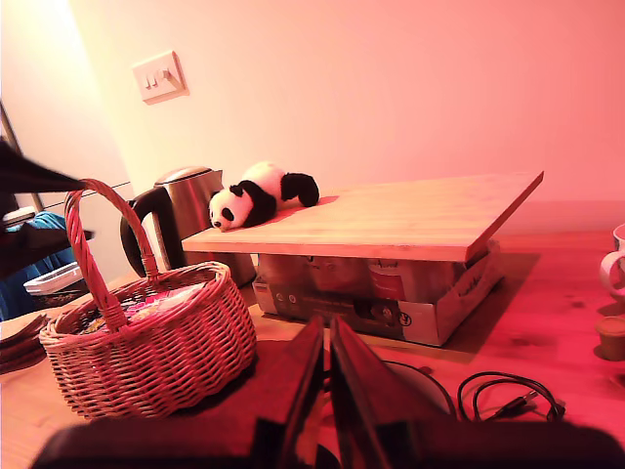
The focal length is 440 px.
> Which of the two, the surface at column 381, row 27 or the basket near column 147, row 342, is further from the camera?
The surface at column 381, row 27 is the more distant one.
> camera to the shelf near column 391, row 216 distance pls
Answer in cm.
About 56.4 centimeters from the camera.
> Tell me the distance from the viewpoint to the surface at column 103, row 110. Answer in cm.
I'd estimate 120.7 centimeters.
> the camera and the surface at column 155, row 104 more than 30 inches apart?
Yes
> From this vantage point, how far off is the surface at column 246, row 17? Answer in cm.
Approximately 89.5 centimeters.
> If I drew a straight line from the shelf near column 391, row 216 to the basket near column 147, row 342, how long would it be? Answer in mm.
Close to 316 millimeters.
